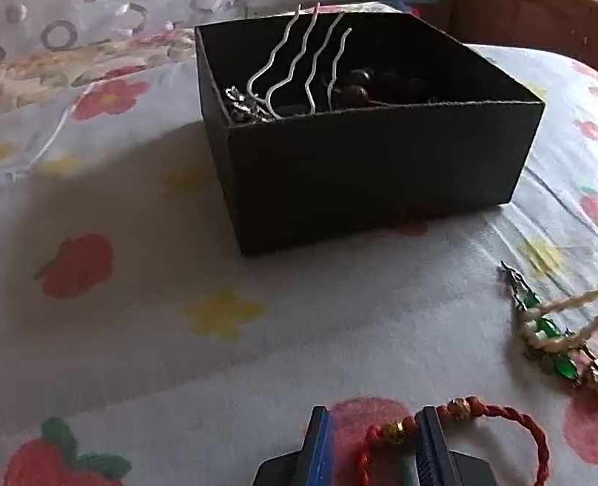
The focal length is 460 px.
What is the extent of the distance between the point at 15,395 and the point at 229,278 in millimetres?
91

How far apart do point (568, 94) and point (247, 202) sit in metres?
0.314

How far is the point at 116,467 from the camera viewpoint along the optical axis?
0.115m

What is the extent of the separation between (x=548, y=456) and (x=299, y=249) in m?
0.117

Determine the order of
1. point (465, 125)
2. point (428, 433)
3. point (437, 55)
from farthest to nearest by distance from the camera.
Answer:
point (437, 55) → point (465, 125) → point (428, 433)

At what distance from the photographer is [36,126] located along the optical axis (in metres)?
0.270

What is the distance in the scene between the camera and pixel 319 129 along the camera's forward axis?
0.471 feet

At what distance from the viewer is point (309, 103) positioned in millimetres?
224

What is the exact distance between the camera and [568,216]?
0.199m

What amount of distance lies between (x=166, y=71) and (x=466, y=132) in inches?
9.48

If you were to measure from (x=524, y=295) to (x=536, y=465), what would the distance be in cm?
7.0

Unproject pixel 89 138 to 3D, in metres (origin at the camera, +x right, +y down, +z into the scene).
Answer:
(-0.128, -0.065, 0.250)

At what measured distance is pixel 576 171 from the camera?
23.1 centimetres

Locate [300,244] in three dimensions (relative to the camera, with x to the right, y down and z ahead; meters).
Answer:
(0.001, 0.001, 0.179)

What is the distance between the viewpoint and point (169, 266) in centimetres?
17.3

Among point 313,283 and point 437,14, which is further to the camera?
point 437,14

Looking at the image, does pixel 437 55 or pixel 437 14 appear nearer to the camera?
pixel 437 55

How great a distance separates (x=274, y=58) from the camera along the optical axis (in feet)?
0.764

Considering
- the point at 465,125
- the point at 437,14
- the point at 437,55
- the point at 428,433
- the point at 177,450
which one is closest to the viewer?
the point at 428,433

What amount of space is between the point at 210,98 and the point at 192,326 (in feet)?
0.294

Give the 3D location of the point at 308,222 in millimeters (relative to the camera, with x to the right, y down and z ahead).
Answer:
(4, -8, 170)

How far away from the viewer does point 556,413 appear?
0.124 m

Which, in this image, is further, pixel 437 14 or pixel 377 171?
pixel 437 14
